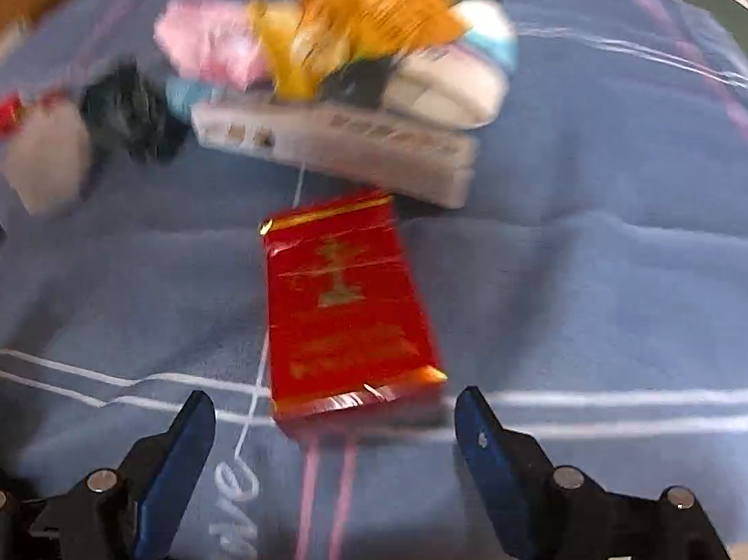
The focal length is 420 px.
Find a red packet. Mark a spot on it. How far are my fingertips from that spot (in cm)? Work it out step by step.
Where the fingertips would meet: pixel (342, 404), depth ≈ 12.9 cm
Red packet: pixel (350, 338), depth ≈ 13.8 cm
Forward = object depth − fingertip depth = 13.8 − 12.9 = 0.9 cm
Right of the fingertips ≈ 0.3 cm
Down from the fingertips ≈ -2.0 cm
Straight-line distance = √(forward² + right² + down²) = √(0.9² + 0.3² + (-2.0)²) = 2.2 cm
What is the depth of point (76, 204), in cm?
23.3
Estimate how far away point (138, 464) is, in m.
0.08
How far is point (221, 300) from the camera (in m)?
0.18
